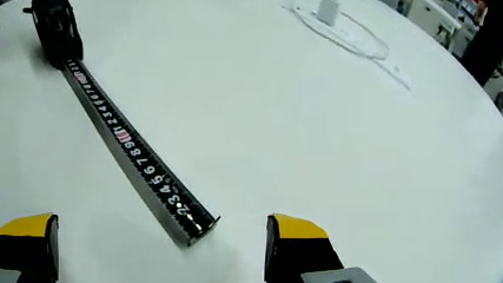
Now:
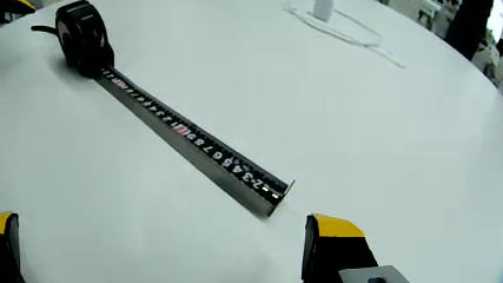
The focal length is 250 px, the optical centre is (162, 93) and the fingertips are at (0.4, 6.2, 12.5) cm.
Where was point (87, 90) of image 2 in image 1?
[53, 81]
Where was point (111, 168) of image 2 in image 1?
[52, 165]
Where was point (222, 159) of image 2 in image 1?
[152, 175]
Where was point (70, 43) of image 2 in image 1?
[44, 34]
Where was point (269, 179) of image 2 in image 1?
[196, 207]
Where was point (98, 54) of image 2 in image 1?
[68, 45]
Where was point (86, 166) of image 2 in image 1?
[32, 160]
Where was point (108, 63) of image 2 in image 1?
[76, 54]
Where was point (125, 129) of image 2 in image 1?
[76, 127]
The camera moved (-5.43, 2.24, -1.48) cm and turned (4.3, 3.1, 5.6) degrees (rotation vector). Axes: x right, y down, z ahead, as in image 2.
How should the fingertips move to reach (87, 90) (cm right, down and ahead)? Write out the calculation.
In image 1: (53, 81)
Lens distortion: too large to triangulate
Depth by eye ≈ 26.9 cm
Right of the camera ≈ -8.3 cm
Down from the camera ≈ -0.4 cm
From the fingertips = (right, down, depth) − fingertips = (-8.3, -0.4, 26.9) − (0.4, 6.2, 12.5) = (-8.7, -6.6, 14.4) cm
Is that point where the fingertips would close? no
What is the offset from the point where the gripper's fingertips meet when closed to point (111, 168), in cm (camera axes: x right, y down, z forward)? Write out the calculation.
In image 1: (52, 165)
Lens distortion: too large to triangulate
Depth by eye ≈ 18.9 cm
Right of the camera ≈ -4.1 cm
Down from the camera ≈ 5.9 cm
From the fingertips = (right, down, depth) − fingertips = (-4.1, 5.9, 18.9) − (0.4, 6.2, 12.5) = (-4.5, -0.3, 6.4) cm
Is that point where the fingertips would close? no
